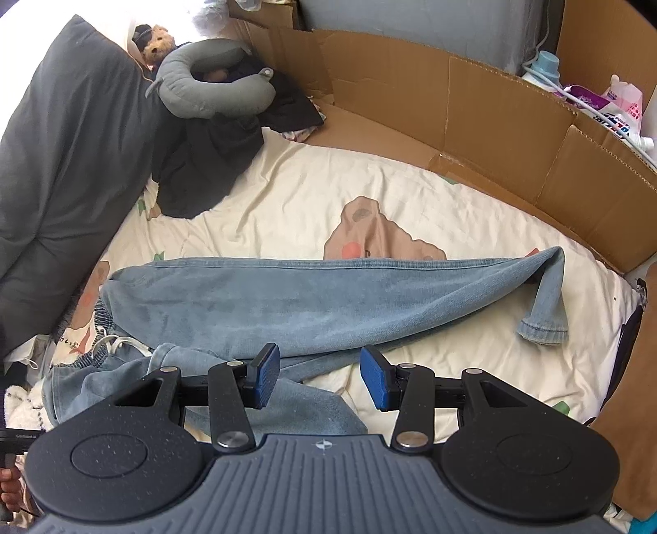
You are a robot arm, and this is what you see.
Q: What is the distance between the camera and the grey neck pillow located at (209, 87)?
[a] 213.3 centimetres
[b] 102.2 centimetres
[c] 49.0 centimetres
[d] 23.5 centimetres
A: c
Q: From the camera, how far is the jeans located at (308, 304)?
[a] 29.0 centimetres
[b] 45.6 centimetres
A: b
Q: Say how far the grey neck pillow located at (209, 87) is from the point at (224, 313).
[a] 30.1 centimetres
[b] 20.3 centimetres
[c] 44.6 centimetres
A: c
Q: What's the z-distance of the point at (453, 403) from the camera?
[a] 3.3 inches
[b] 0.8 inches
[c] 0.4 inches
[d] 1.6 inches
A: a
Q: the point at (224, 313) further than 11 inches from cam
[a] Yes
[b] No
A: a
